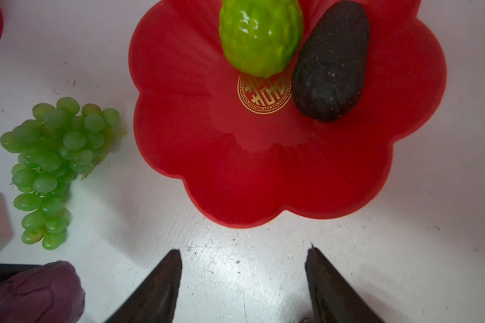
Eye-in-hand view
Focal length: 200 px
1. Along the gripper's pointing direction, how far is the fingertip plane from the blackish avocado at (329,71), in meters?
0.093m
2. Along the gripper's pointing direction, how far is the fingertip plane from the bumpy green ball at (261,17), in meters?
0.121m
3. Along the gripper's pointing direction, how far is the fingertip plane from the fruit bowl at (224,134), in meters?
0.134m
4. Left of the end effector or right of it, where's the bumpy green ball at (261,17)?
right
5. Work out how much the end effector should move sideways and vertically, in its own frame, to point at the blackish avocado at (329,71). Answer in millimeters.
right 61mm / up 70mm
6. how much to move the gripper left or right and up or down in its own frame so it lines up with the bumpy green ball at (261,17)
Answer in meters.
right 0.011m / up 0.106m
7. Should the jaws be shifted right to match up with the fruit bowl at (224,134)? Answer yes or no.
no
